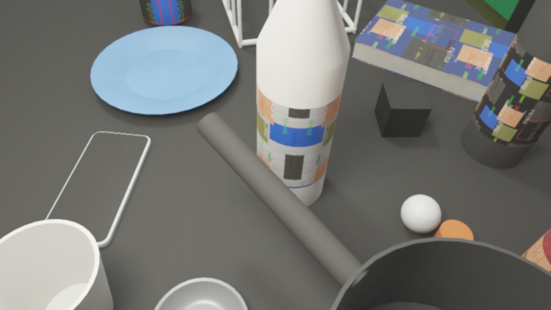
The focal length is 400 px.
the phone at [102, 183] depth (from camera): 446 mm.
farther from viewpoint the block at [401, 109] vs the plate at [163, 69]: The plate.
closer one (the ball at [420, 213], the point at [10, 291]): The point at [10, 291].
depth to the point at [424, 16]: 661 mm.
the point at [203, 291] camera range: 369 mm.
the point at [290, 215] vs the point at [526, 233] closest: The point at [290, 215].
